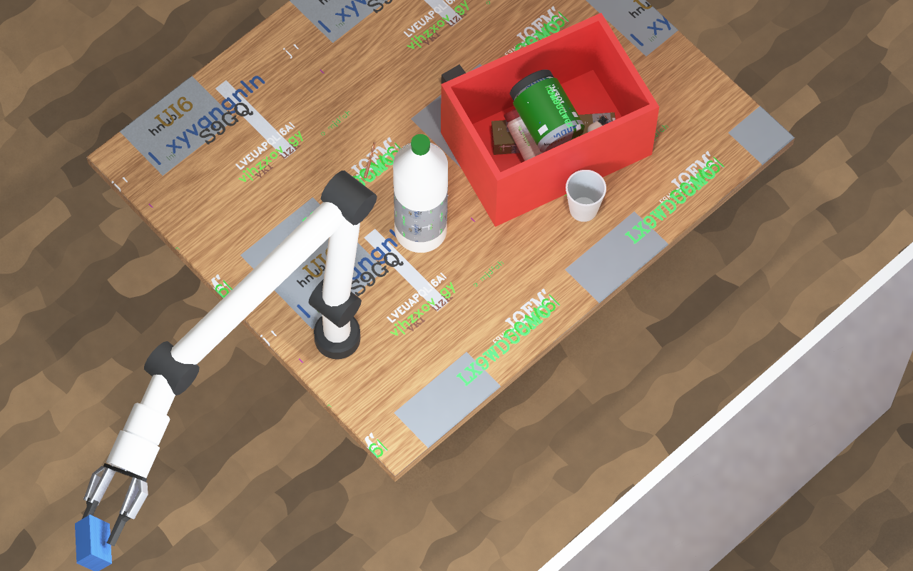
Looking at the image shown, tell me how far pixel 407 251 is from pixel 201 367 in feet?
2.381

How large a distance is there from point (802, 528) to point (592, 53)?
39.16 inches

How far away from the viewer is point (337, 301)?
14.759 feet

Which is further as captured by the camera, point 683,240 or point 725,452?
point 683,240

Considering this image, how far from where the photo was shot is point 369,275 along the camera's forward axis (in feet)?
15.502

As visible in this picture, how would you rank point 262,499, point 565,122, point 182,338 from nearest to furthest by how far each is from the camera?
point 182,338 → point 565,122 → point 262,499

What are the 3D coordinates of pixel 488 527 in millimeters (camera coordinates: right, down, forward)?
(59, 440, 5188)

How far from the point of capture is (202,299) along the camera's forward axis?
5.374 metres

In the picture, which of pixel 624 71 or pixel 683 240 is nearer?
pixel 624 71

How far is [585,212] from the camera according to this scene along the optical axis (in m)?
4.724

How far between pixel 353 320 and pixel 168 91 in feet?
3.553

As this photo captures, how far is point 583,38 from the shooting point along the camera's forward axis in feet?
15.648

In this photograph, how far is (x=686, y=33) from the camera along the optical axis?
562.8 cm

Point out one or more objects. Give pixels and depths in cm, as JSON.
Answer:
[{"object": "bottle", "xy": [420, 195], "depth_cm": 455.0}, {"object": "cup", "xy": [585, 194], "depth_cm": 477.8}]

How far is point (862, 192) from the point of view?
548.3 centimetres

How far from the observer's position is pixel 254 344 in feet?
17.508

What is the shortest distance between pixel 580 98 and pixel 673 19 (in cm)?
83.1

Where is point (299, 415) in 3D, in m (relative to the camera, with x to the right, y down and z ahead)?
(-0.290, 0.240, 5.277)
